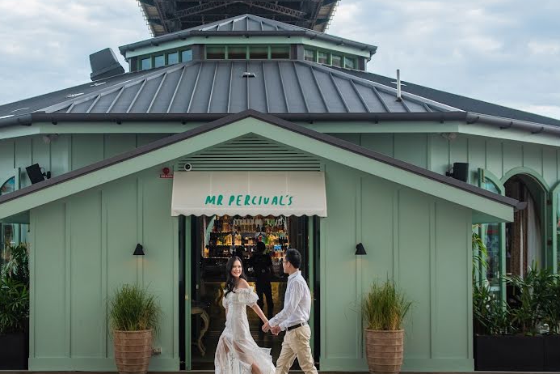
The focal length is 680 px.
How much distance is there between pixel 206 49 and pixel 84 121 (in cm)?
565

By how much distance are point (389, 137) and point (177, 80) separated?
5.12 metres

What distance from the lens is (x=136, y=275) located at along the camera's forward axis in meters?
10.3

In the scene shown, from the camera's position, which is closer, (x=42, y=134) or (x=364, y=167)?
(x=364, y=167)

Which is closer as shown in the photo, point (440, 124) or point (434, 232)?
point (434, 232)

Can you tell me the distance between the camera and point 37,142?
1318 cm

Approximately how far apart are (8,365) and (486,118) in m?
9.30

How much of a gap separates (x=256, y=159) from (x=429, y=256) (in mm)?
3036

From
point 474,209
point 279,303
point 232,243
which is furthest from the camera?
point 232,243

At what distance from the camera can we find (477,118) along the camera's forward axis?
1260 cm

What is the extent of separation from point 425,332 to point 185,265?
12.4ft

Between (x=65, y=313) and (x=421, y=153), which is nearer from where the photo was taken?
(x=65, y=313)

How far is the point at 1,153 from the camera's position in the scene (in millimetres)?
13800

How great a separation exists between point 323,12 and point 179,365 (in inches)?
1465

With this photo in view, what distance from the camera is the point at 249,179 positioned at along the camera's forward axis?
34.0ft

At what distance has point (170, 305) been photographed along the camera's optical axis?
402 inches

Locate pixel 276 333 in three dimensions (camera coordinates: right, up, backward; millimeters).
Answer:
(-38, -1692, -7821)

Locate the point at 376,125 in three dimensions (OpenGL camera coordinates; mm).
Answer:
(1748, 1125, -12386)

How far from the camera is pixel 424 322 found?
33.9 ft

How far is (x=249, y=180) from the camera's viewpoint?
407 inches

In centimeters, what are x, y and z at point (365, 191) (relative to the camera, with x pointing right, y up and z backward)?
(132, -7, -1048)

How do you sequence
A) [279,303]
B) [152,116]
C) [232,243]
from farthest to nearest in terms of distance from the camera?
[232,243] > [279,303] > [152,116]

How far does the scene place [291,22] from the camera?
4649 cm
